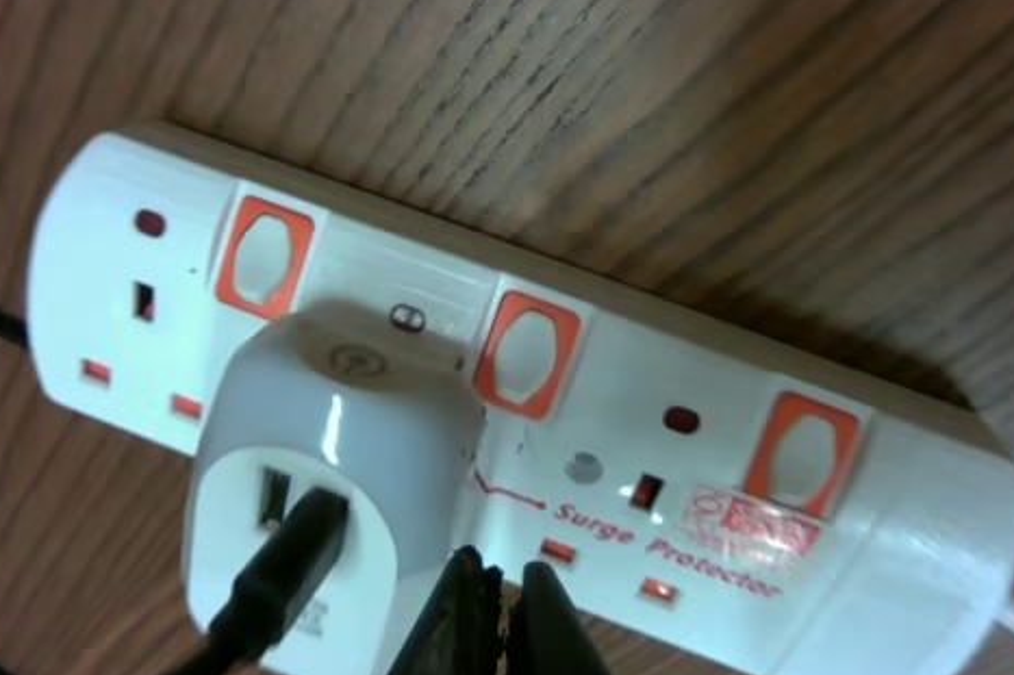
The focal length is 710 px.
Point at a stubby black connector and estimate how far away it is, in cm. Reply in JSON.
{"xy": [279, 580], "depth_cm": 9.4}
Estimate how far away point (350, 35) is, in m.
0.137
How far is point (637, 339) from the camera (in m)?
0.128
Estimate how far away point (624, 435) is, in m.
0.132
